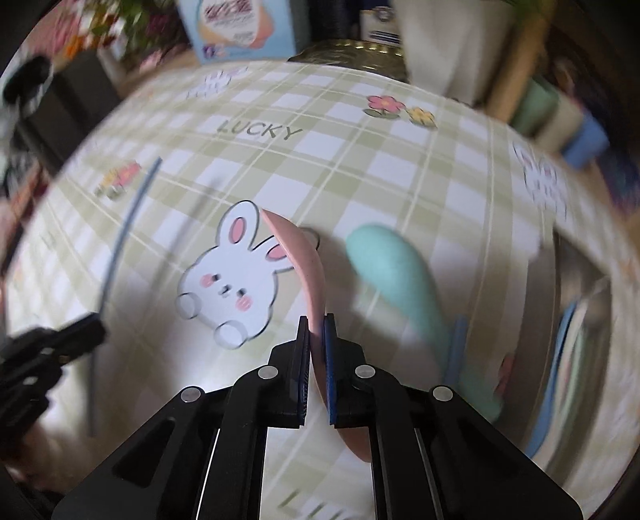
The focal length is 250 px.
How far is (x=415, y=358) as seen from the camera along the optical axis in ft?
0.417

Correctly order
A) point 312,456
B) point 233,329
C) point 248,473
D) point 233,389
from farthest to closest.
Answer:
1. point 233,329
2. point 312,456
3. point 233,389
4. point 248,473

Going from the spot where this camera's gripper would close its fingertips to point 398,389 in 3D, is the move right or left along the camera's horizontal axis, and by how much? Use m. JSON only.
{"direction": "right", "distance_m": 0.025}

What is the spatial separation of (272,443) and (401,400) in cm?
9.3

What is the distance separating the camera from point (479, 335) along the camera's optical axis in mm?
128

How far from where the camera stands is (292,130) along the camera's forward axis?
0.207m

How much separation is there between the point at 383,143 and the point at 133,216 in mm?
240

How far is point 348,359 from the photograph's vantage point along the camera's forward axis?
89 mm

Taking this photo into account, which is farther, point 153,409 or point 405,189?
point 405,189

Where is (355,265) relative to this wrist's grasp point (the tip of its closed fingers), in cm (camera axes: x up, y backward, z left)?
(3.7, -1.8, -2.2)

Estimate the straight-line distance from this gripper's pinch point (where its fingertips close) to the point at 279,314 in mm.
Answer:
28

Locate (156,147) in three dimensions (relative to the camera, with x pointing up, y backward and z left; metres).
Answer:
(0.140, -0.223, 0.189)

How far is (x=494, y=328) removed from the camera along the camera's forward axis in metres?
0.128

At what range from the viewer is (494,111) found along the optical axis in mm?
213

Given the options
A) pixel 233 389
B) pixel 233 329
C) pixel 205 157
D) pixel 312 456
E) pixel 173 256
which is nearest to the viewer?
pixel 233 389

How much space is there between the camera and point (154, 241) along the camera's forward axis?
0.557 ft

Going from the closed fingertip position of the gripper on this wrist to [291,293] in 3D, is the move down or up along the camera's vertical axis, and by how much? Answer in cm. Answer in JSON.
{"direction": "up", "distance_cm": 2.0}

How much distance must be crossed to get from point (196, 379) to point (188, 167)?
0.185 meters

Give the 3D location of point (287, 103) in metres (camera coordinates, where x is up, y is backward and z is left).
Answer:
(0.177, -0.228, 0.031)

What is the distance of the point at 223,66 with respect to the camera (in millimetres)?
309

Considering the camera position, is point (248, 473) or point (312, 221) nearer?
point (248, 473)

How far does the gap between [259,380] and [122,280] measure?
16.6 cm

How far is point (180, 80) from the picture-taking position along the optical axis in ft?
1.028

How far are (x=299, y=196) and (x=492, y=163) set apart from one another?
7.59 inches

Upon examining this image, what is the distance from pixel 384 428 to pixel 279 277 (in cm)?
11.2

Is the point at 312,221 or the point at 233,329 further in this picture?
the point at 312,221

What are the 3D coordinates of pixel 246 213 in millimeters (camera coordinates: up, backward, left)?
(38, -172, 50)
